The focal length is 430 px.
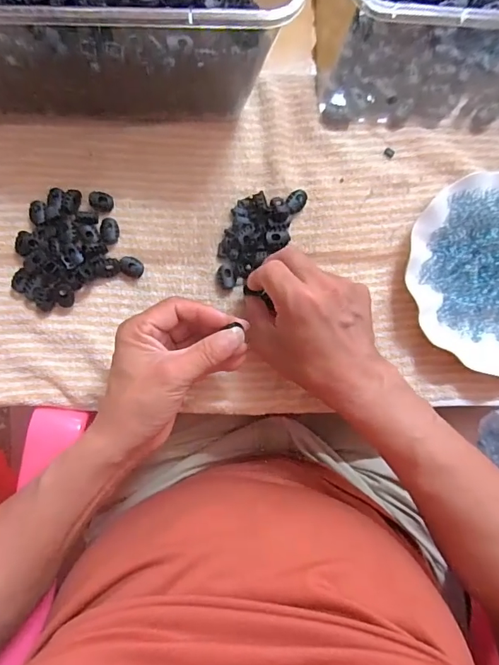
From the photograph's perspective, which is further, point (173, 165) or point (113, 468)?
point (173, 165)

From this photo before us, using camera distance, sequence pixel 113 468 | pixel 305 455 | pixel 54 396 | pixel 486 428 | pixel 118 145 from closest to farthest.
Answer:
pixel 113 468 → pixel 54 396 → pixel 118 145 → pixel 305 455 → pixel 486 428

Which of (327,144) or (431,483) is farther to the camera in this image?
(327,144)

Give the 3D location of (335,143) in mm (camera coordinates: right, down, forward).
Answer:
(78, -180, 433)

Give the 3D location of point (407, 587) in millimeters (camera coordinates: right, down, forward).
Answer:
(105, 173, 304)

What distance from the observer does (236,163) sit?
1.364ft

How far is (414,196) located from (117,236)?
28.3 cm

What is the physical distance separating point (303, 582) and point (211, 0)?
0.429 metres

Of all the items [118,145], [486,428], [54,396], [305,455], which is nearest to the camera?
[54,396]

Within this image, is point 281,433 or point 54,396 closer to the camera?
point 54,396

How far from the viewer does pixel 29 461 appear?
348mm

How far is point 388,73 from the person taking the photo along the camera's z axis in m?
0.441

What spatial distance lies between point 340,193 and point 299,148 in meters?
0.057

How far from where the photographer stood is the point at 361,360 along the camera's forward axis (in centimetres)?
33.6

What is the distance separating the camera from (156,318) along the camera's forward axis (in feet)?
1.049

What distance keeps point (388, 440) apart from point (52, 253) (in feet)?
1.025

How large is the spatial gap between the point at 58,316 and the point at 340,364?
243 mm

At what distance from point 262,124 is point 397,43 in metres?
0.147

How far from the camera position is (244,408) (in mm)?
390

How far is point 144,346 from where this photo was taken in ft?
1.027

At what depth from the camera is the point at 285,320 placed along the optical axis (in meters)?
0.320

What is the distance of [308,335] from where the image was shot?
0.315m

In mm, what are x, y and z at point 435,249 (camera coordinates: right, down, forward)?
(162, -73, 412)
